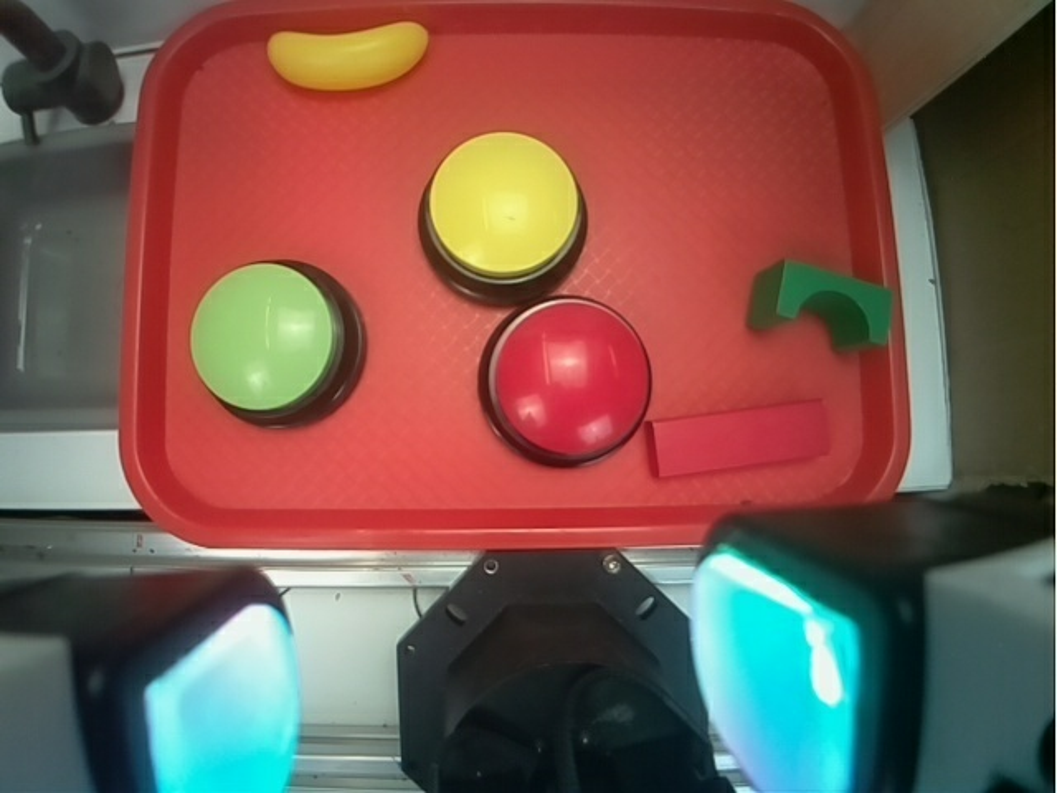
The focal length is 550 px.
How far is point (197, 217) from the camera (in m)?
0.286
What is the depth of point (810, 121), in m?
0.293
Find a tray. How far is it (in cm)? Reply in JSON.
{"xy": [714, 128], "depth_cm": 29.2}
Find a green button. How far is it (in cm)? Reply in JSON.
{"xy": [261, 329], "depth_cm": 24.6}
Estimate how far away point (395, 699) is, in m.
0.271
